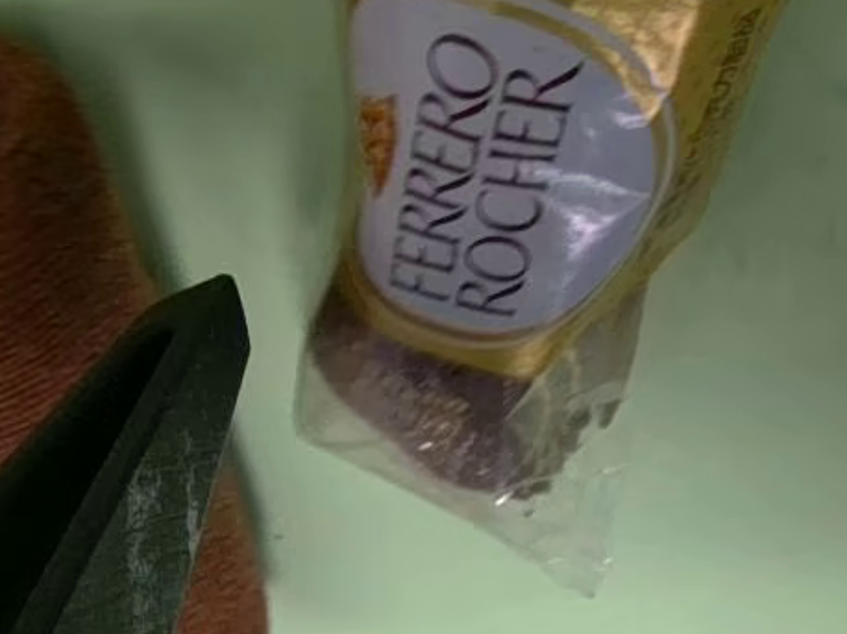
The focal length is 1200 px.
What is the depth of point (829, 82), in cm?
12.4
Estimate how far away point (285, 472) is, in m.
0.200
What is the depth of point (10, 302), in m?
0.126
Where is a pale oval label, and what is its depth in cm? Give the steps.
Position in the image: (513, 117)
Edges: (361, 148), (668, 148)
Apparent span = 668 − 361 = 307 px
Physical span ≈ 2.6 cm
Depth = focal length × physical span / apparent span = 1200 × 2.6 / 307 = 10.2 cm
